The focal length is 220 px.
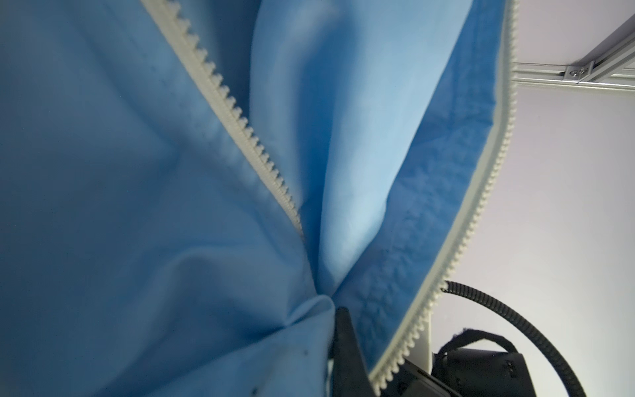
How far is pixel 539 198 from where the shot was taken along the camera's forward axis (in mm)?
532

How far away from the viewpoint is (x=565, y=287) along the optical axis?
1.728ft

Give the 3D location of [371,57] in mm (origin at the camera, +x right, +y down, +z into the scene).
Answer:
(14, -35, 60)

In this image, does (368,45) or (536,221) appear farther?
(536,221)

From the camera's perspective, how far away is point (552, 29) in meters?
0.422

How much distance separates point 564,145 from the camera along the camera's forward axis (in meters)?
0.509

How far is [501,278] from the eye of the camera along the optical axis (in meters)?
0.569

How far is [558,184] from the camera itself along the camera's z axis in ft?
1.701

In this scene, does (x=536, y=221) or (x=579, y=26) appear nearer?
(x=579, y=26)

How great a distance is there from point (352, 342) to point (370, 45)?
83 millimetres

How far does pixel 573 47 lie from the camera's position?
0.450 m

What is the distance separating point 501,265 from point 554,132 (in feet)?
1.048

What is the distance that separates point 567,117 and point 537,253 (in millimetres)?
301

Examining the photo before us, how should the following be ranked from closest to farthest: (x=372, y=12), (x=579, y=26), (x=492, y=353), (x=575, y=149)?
(x=372, y=12) < (x=492, y=353) < (x=579, y=26) < (x=575, y=149)

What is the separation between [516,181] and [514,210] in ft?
0.221

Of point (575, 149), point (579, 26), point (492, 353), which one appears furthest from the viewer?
point (575, 149)

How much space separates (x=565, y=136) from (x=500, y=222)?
22.4cm

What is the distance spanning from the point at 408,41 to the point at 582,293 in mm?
783

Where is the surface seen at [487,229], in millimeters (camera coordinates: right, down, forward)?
(427, 80, 572)

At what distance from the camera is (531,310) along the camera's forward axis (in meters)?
0.551

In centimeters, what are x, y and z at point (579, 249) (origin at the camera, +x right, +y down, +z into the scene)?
(59.7, 11.7, 51.3)

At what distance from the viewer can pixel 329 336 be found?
0.254 ft
